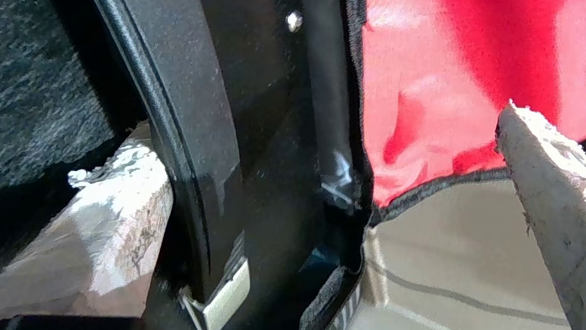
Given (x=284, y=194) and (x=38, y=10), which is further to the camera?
(x=284, y=194)

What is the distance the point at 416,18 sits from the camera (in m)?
0.21

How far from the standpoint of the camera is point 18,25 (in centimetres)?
9.0

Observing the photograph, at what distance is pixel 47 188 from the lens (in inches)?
4.28

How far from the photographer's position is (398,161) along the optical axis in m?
0.24

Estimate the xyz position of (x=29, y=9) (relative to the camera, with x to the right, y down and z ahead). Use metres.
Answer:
(-0.057, -0.034, 0.090)

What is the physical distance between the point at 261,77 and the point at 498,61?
0.473 ft

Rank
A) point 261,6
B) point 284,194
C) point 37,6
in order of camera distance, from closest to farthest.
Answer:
point 37,6 < point 261,6 < point 284,194

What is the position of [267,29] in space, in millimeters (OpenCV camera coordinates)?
(-10, -52, 157)

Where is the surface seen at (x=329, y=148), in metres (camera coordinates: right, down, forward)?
(0.019, -0.009, 0.214)

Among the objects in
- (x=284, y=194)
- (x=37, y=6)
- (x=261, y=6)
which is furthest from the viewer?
(x=284, y=194)

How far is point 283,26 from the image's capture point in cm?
16.4

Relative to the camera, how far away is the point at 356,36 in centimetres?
19.1

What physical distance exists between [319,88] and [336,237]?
0.09m

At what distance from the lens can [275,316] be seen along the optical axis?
0.22 metres

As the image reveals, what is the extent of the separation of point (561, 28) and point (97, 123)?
22.0 cm

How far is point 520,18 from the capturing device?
0.21m

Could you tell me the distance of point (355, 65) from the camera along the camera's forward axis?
196 mm

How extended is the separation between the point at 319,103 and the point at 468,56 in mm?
94

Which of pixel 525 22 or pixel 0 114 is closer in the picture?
pixel 0 114

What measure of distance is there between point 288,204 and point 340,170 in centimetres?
3.9

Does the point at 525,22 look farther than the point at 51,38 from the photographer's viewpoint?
Yes

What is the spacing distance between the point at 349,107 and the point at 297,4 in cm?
5.9
